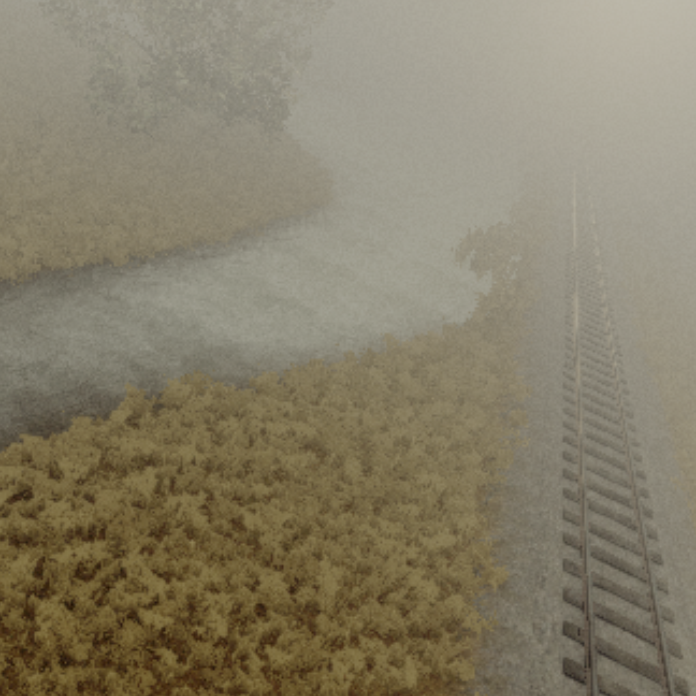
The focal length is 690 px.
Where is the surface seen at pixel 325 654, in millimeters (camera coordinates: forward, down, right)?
(11249, 5097, -400)

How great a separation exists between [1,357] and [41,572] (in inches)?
260

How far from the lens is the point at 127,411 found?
583 inches

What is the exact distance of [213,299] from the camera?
22.4 m

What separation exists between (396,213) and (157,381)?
25517 mm

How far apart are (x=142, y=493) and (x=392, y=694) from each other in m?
5.82

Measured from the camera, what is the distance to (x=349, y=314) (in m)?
25.3

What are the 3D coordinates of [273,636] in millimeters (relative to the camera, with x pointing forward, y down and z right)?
(11792, 5061, -1320)

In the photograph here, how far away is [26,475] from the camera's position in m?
12.5

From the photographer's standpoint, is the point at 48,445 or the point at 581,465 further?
the point at 581,465

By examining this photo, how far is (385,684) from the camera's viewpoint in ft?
38.3

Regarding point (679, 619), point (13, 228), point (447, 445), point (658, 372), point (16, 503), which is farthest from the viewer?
point (658, 372)

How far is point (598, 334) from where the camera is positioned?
30.5m

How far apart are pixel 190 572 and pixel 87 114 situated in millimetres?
28273

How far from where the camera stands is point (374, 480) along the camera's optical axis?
15587 millimetres

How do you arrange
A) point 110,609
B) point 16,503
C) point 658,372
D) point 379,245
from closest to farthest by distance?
point 110,609
point 16,503
point 658,372
point 379,245

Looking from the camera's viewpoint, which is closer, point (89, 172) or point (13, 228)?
point (13, 228)

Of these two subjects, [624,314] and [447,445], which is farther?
[624,314]

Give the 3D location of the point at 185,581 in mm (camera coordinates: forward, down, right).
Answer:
(12000, 4177, -2922)
